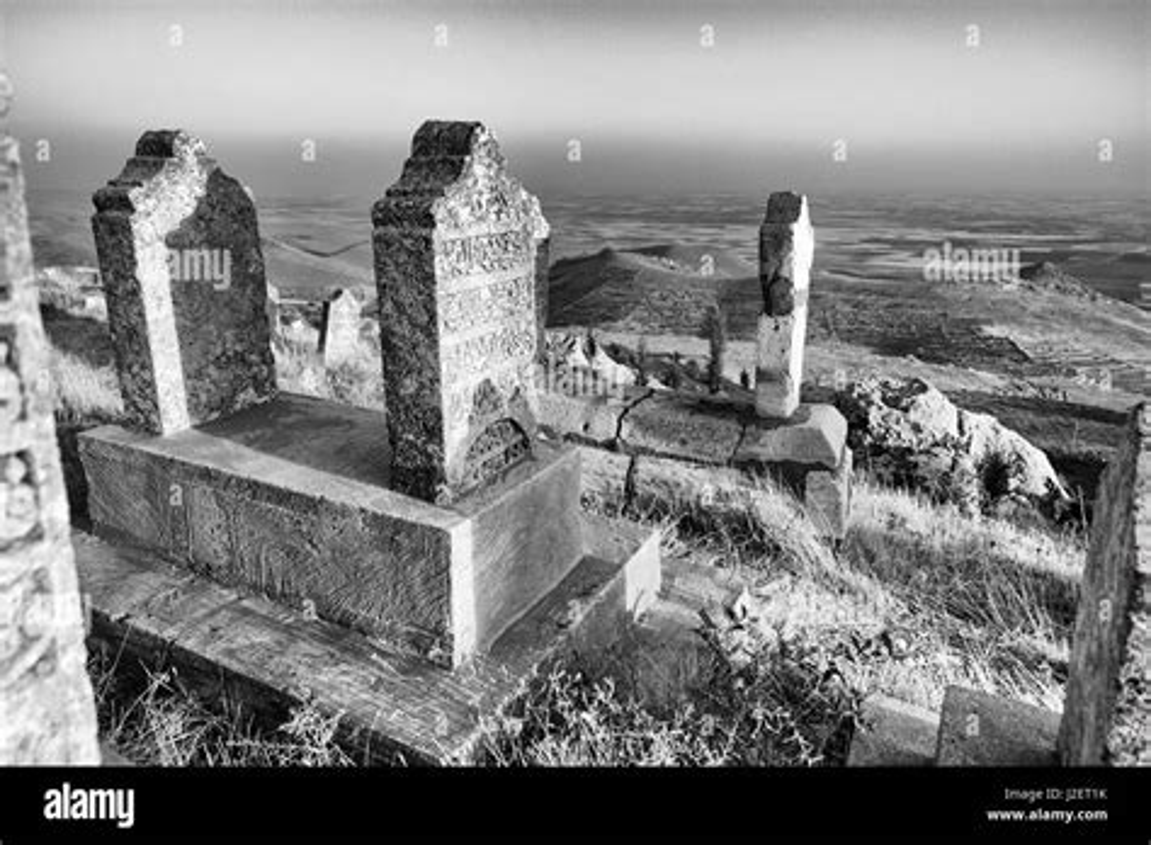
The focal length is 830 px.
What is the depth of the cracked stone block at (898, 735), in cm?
278.3
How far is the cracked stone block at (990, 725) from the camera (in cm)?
244.6
